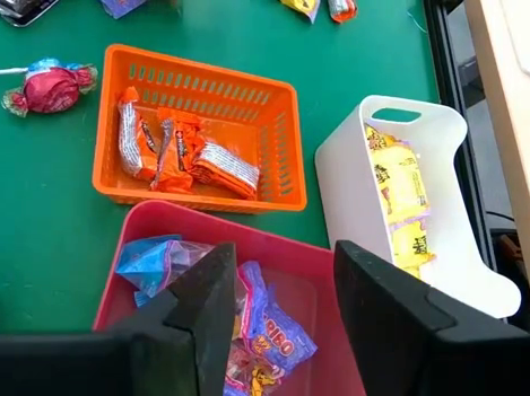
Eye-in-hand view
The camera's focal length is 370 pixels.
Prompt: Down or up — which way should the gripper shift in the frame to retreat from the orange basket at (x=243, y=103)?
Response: down

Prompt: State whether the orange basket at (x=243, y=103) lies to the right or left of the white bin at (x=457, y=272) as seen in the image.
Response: left

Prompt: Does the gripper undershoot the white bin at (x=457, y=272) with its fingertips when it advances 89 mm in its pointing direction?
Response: Yes

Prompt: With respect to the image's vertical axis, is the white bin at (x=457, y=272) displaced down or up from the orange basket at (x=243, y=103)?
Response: down

